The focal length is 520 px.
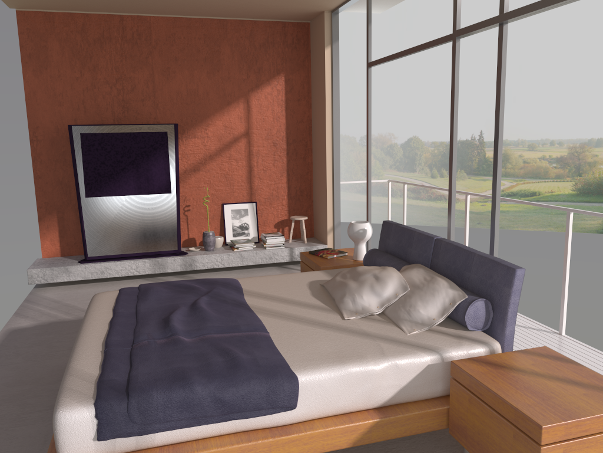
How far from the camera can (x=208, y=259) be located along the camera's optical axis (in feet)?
21.0

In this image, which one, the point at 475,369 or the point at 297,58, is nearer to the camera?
the point at 475,369

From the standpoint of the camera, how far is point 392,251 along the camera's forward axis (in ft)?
13.7

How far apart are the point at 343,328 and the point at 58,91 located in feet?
16.2

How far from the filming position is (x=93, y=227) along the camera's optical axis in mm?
6063

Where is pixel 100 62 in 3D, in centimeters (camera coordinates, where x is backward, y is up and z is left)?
(-624, 195, 240)

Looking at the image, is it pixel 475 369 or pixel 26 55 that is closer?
pixel 475 369

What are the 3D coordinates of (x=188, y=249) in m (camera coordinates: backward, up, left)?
(-6.59, -0.29, 1.42)

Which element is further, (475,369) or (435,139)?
(435,139)

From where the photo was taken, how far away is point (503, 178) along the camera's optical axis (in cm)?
2164

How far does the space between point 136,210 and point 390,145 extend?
18.4 m

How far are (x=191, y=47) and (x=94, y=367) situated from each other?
16.1 ft

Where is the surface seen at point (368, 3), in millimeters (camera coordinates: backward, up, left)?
(-5433, 2319, -702)

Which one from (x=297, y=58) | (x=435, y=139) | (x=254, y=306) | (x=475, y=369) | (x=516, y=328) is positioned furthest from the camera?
(x=435, y=139)

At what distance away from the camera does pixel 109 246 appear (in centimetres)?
613

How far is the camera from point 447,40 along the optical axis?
13.4 feet

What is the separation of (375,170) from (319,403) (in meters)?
21.7

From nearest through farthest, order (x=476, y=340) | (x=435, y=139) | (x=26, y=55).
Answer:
(x=476, y=340) → (x=26, y=55) → (x=435, y=139)

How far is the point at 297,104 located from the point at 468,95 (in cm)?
1666

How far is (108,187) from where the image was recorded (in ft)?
19.9

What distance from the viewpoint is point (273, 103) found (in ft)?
22.6

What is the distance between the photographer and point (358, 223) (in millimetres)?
4578

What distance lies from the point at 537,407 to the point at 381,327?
1042 millimetres
